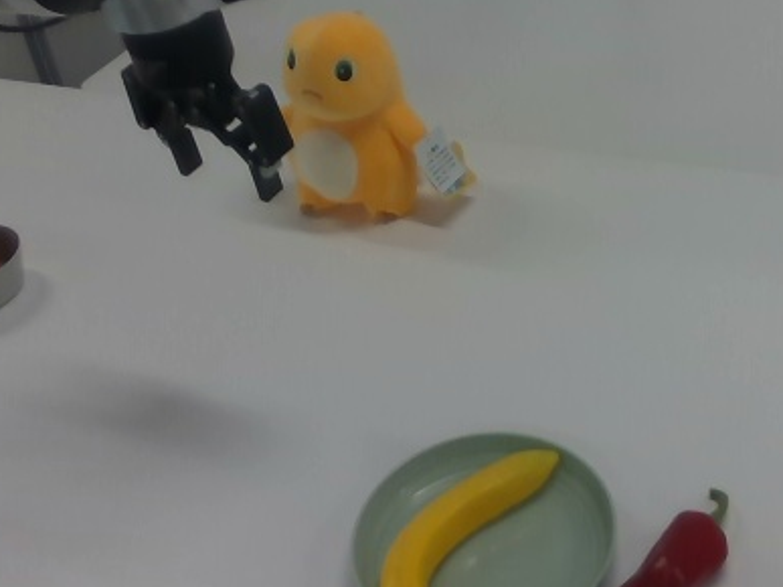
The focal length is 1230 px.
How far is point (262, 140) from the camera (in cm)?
92.4
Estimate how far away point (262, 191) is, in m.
0.972
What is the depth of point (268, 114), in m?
0.928
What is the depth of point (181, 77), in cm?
90.5
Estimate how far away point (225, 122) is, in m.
0.948
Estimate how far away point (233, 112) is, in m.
0.953
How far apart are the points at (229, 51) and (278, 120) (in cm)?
6.3
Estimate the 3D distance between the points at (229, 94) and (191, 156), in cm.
12.2
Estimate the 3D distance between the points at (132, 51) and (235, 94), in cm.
8.1
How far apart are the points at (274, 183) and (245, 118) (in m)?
0.073
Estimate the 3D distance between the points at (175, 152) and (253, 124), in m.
0.127
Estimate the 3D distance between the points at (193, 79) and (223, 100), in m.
0.029
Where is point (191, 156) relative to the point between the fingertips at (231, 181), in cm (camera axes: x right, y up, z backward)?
-3.7, 2.1, -1.7
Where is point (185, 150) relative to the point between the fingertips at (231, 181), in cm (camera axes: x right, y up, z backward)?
-4.0, 2.5, -1.0
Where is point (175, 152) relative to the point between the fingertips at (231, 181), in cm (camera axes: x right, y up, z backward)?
-4.7, 2.3, -0.2
